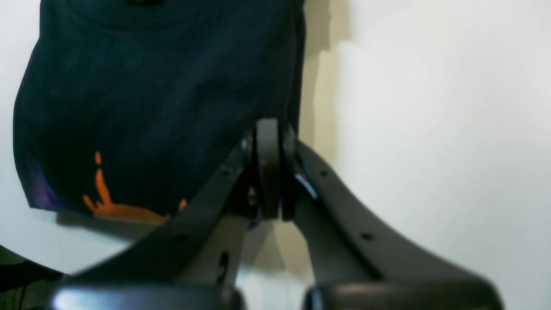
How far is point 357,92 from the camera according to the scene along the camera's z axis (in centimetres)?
15.5

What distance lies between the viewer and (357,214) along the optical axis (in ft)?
0.211

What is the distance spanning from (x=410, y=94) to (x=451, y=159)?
0.045 meters

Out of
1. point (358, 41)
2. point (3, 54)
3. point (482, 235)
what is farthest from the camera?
point (3, 54)

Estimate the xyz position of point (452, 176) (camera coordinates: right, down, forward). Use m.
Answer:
(0.099, 0.012, 0.131)

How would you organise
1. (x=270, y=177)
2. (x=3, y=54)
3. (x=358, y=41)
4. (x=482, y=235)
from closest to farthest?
(x=270, y=177) < (x=482, y=235) < (x=358, y=41) < (x=3, y=54)

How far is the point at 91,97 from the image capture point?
174 mm

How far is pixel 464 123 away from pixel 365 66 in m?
0.068

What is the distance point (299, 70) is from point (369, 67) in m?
0.047

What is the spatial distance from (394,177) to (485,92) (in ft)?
0.240

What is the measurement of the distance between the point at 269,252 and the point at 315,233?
7.6 centimetres

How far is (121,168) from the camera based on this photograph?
0.159m

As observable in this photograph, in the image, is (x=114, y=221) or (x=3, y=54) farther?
(x=3, y=54)

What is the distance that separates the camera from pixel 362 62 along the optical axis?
158 millimetres

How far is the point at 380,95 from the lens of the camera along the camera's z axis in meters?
0.151

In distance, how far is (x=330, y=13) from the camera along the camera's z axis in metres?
0.172

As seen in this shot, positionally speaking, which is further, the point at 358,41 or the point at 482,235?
the point at 358,41

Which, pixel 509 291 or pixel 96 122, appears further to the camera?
pixel 96 122

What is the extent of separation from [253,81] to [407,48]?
10.3cm

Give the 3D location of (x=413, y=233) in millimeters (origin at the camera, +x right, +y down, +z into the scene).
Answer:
(75, 43, 129)

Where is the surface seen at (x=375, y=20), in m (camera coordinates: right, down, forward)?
(0.069, -0.093, 0.163)

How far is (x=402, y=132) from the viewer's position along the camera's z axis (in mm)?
143

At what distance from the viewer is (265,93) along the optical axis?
0.143 metres
